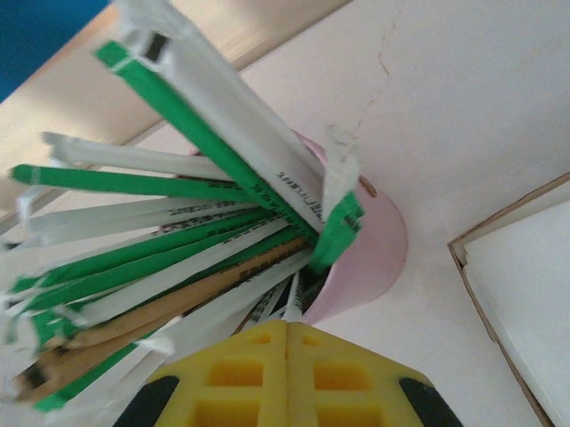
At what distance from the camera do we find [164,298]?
0.463 feet

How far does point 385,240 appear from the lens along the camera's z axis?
0.698 feet

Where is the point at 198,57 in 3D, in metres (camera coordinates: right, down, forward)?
(-0.027, -0.049, 0.109)

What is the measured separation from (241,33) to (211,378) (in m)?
0.346

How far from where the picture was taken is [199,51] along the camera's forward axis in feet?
0.355

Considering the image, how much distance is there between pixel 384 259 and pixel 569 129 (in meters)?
0.156

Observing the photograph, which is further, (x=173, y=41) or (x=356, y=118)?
(x=356, y=118)

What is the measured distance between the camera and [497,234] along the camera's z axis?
22.9cm

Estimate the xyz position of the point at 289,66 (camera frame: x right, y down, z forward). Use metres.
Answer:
(0.006, -0.144, 0.341)

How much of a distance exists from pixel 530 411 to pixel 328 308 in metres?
0.184

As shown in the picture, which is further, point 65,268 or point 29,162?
point 29,162

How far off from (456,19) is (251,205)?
22.6cm

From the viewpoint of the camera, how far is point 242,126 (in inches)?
4.96

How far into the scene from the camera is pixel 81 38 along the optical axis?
0.300m

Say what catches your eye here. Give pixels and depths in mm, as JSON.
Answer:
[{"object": "packets", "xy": [160, 240], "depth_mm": 157}, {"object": "pink cup", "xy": [374, 249], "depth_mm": 194}]

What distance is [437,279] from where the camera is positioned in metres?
0.261

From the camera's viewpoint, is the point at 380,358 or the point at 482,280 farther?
the point at 482,280

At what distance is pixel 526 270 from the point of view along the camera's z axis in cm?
21.7
